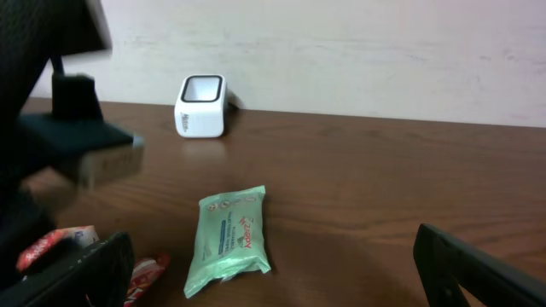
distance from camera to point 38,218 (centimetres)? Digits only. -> 11.8
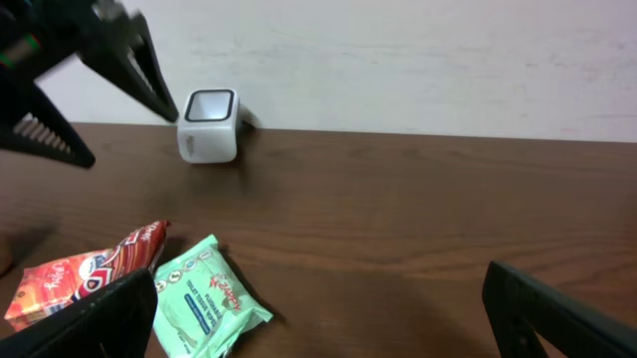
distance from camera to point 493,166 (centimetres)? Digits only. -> 49.6
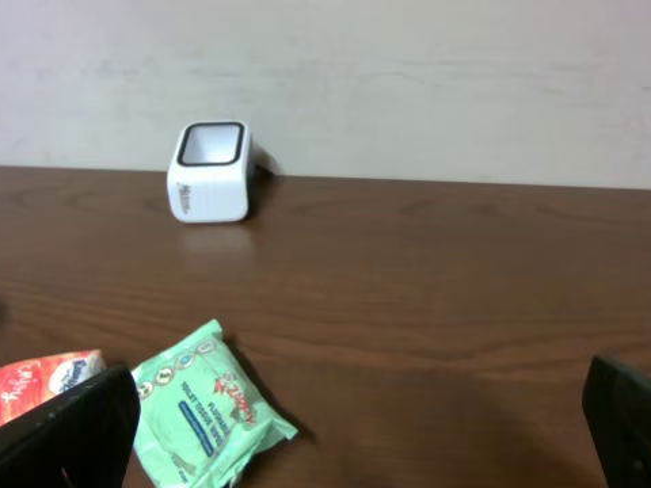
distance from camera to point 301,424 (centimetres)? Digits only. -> 27.9
